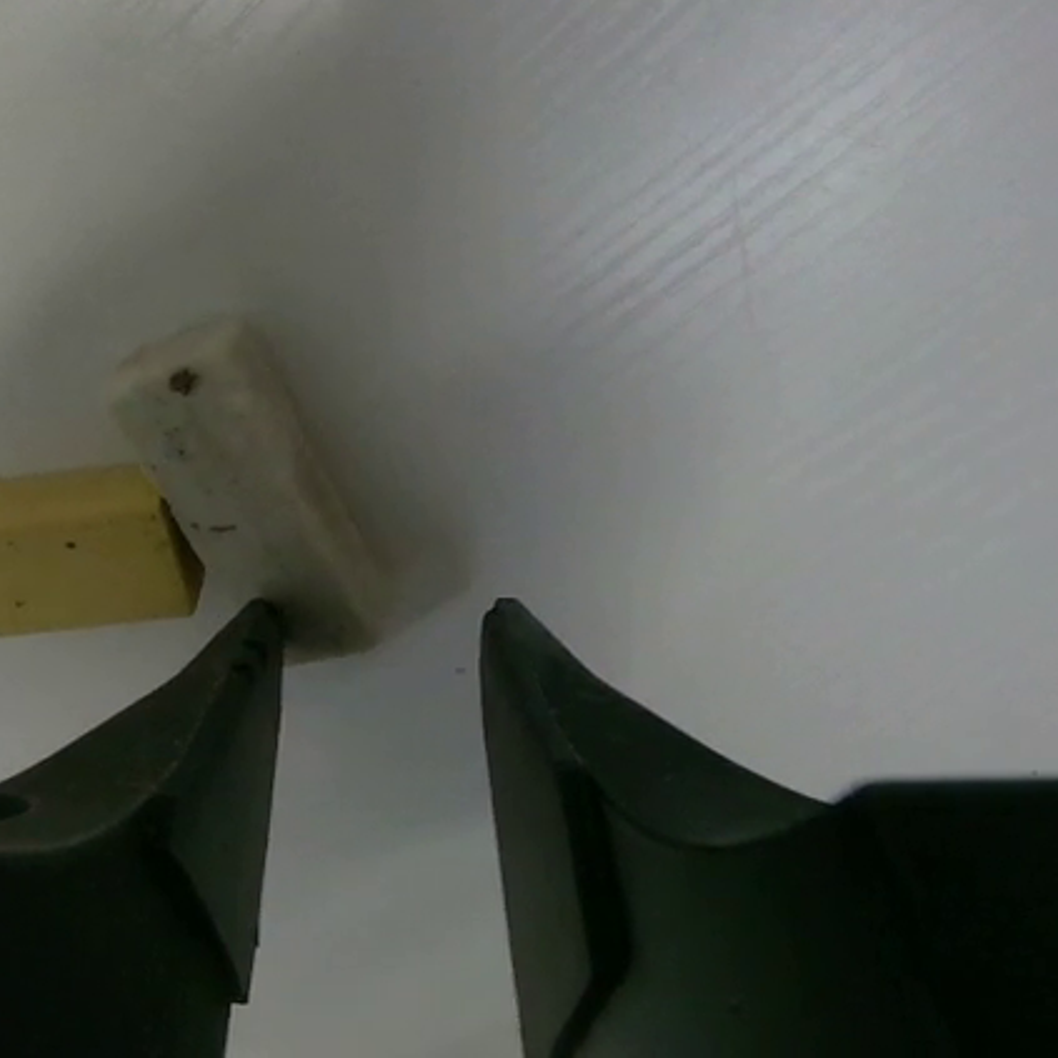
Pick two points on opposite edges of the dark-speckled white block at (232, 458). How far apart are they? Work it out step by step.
Real span ≈ 5.2 cm
Edge pixels: (170, 336), (333, 655)
Span in the image = √((333 - 170)² + (655 - 336)²) = 358 px
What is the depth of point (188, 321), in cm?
13.2
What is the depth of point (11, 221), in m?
0.125
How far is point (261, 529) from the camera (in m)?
0.135
